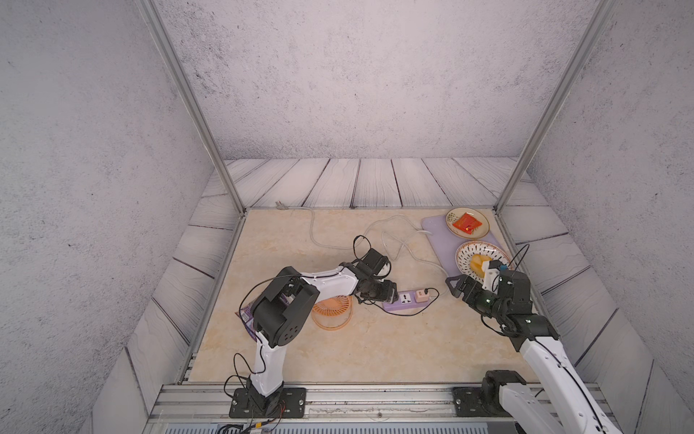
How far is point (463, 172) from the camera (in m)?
1.131
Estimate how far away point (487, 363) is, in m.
0.814
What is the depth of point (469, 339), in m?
0.864
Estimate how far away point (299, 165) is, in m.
1.104
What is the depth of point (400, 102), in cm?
91.9
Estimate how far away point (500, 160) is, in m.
1.087
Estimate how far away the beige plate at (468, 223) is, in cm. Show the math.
Actual size: about 18.0 cm
Edges: (445, 219), (490, 227)
Size in the image = sqrt((490 - 445)^2 + (227 - 219)^2) = 46 px
Focal length: about 270 px
Depth = focal length * actual size / size in the image = 270 * 18.0 / 46 = 105.7 cm
